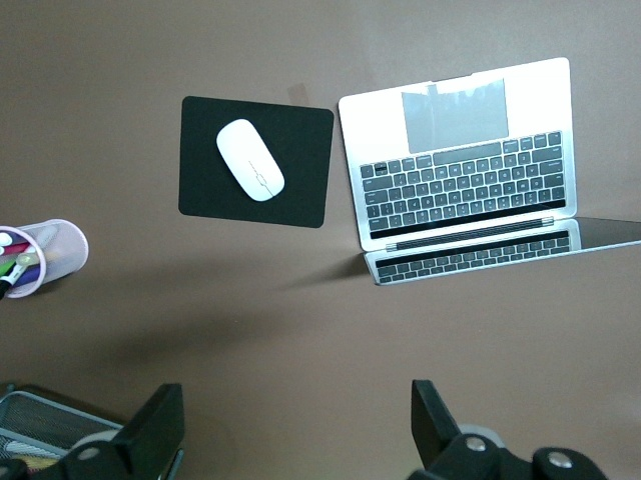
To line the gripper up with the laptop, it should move 19.8 cm right and 14.1 cm up.
